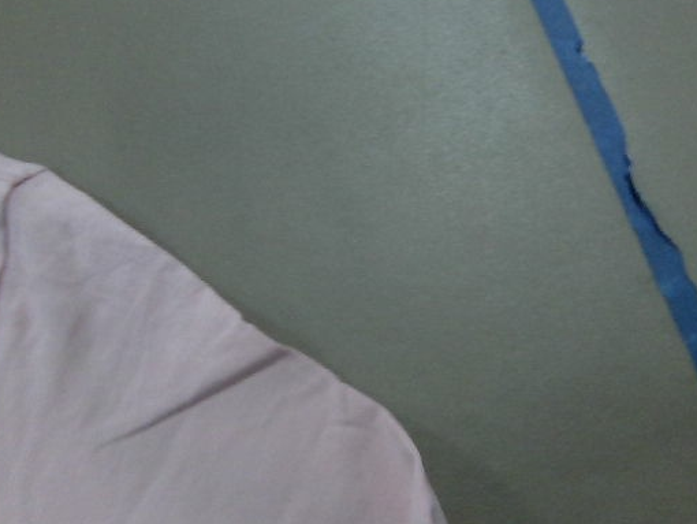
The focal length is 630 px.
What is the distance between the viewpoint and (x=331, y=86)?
0.713ft

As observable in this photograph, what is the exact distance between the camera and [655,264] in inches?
7.25

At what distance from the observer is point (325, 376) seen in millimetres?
195

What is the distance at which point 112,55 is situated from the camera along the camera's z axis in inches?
9.30

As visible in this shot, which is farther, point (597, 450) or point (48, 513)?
point (48, 513)

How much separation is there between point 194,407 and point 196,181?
75 mm

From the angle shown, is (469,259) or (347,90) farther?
(347,90)

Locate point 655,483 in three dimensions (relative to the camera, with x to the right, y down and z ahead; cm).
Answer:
(8.4, 6.1, 17.1)

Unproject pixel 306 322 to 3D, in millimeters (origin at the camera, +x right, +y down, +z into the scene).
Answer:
(-13, 19, 200)

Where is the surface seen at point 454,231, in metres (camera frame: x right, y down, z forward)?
(0.033, -0.010, 0.198)

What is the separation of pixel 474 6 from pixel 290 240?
10.2 cm

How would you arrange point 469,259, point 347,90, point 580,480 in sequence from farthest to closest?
point 347,90 > point 469,259 > point 580,480

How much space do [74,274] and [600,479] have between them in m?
0.177

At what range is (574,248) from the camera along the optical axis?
19.0cm

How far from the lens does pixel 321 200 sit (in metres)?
0.209

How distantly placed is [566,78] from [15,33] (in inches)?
8.09

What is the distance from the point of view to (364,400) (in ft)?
0.627

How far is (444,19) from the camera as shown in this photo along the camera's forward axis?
0.215 metres

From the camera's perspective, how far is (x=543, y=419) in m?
0.180

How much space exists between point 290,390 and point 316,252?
4.4 centimetres

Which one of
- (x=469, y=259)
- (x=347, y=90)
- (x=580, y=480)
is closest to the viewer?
(x=580, y=480)

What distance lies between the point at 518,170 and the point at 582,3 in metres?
0.063

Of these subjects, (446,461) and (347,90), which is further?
(347,90)
